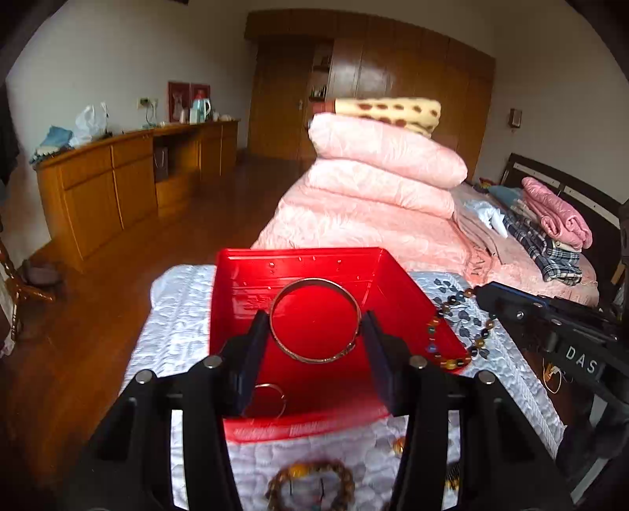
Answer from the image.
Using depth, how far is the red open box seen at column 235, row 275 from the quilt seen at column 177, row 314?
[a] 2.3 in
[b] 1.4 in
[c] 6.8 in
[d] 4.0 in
[d]

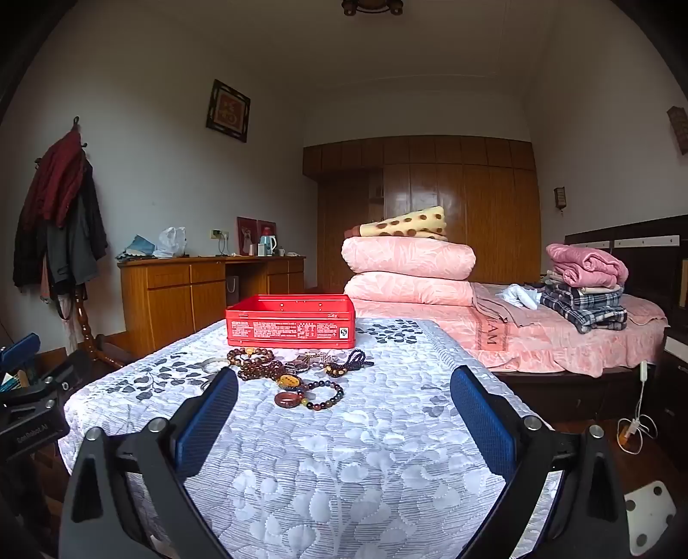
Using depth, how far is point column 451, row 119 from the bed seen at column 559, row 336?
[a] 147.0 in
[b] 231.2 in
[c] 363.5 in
[a]

